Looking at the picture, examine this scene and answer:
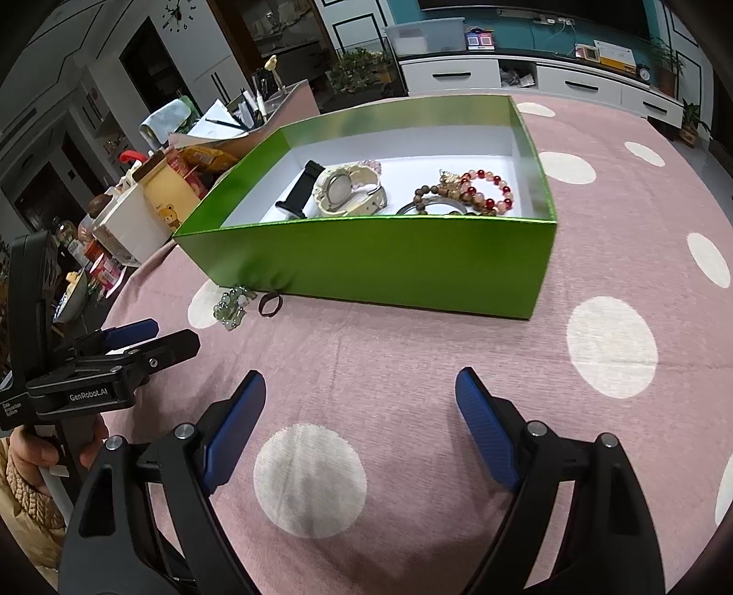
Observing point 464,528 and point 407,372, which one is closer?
point 464,528

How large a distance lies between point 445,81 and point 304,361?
1844 mm

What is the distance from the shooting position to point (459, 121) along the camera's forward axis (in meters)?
0.23

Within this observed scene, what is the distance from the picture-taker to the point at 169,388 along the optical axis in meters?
0.20

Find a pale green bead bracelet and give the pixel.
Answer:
(231, 306)

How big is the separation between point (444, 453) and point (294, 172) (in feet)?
1.17

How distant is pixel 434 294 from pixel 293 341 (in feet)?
0.33

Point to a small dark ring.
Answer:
[270,303]

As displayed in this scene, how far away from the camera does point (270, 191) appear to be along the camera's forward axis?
313 mm

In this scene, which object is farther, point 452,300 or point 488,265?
point 452,300

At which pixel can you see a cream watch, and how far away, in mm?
[346,192], 263 mm

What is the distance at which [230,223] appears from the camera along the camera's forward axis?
266mm

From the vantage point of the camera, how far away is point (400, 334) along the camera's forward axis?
0.563 feet

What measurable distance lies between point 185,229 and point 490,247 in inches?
9.64

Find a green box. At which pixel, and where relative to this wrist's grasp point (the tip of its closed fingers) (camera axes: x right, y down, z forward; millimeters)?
(375, 261), offset (6, -56, 21)

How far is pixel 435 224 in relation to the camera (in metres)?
0.12

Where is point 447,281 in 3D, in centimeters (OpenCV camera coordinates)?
(4.5, -0.9, 14.5)

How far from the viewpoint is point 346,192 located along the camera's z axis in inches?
10.36

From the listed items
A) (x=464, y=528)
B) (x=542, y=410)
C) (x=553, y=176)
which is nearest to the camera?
(x=464, y=528)

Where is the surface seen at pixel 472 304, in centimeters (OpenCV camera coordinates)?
(6.3, 0.4, 15.4)

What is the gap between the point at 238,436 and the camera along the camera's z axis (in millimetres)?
85
